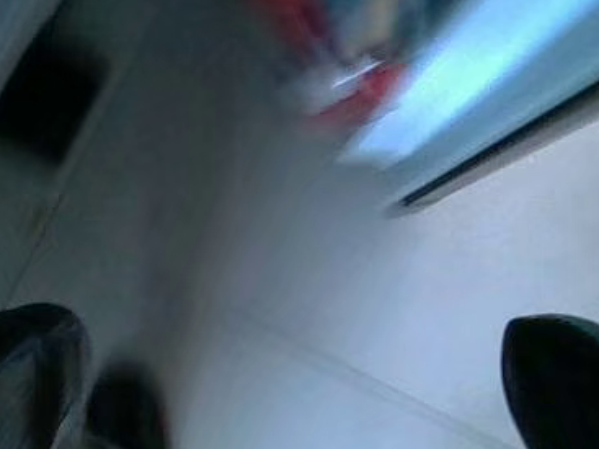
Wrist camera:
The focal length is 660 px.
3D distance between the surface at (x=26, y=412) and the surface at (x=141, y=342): 55.5 centimetres.
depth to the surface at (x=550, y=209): 66.8 centimetres.
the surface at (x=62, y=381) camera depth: 9.0 centimetres.
